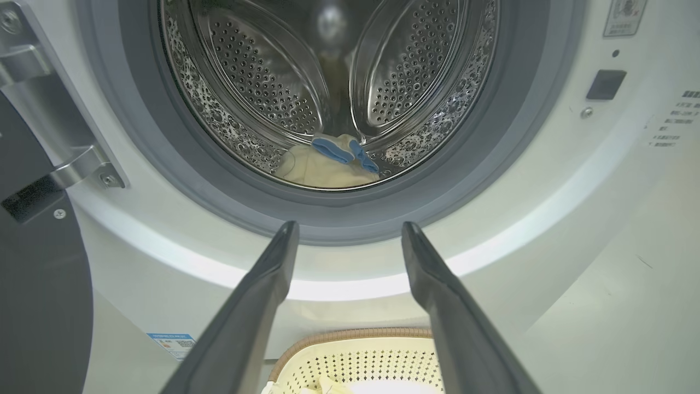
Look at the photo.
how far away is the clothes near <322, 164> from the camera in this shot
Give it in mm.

429

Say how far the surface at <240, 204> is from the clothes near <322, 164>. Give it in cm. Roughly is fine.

19

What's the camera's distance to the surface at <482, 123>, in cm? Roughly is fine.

23

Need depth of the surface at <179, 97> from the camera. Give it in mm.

241

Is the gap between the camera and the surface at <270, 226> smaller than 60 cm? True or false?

True.

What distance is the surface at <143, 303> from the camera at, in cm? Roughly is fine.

32

